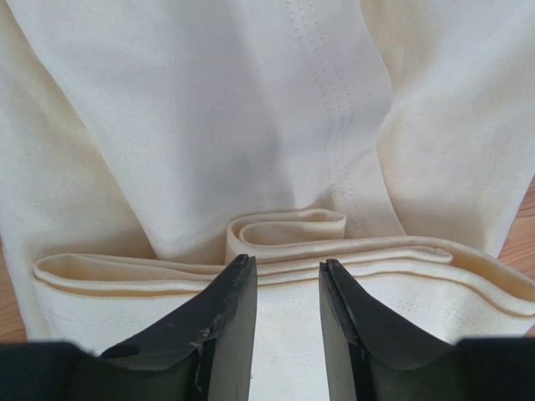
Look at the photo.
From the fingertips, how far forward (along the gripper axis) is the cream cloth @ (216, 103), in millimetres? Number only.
51

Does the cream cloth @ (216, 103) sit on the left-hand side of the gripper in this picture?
Yes.

